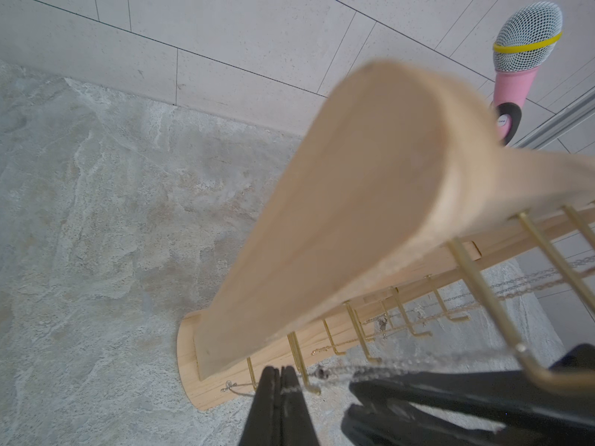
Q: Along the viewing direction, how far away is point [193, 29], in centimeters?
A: 34.6cm
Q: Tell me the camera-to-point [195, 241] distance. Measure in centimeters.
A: 29.9cm
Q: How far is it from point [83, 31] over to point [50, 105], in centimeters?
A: 10.4cm
